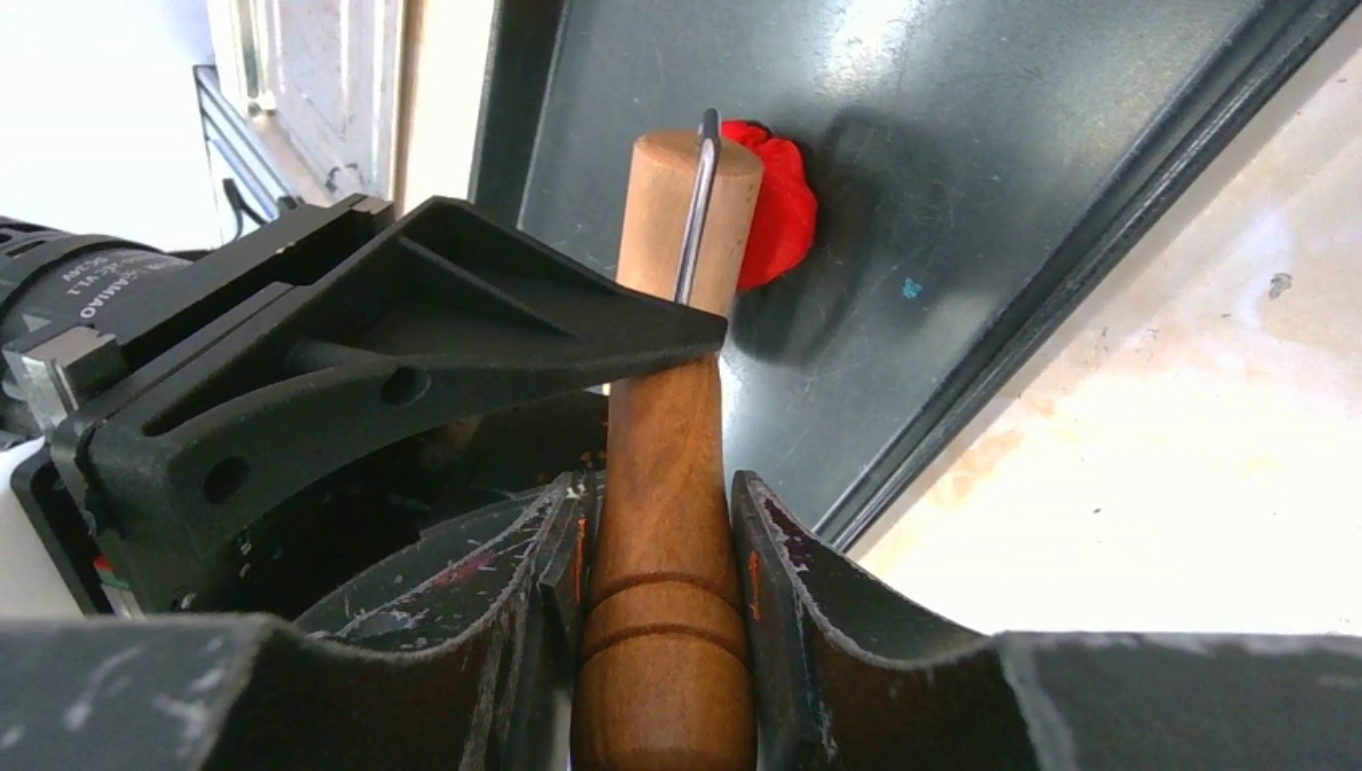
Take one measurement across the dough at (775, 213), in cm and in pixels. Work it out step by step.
Physical span ≈ 4.9 cm
Endpoints: (767, 130), (781, 275)
Span in pixels = √((781 − 767)² + (275 − 130)²) = 146 px
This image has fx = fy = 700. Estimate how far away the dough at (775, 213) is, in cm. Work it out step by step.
Distance = focal length × physical span / span in pixels = 700 × 4.9 / 146 = 23.5 cm
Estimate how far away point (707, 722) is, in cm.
9.5
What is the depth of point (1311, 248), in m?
0.147
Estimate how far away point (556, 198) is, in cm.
32.7
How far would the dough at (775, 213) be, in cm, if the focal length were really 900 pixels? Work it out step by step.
Distance = focal length × physical span / span in pixels = 900 × 4.9 / 146 = 30.2 cm
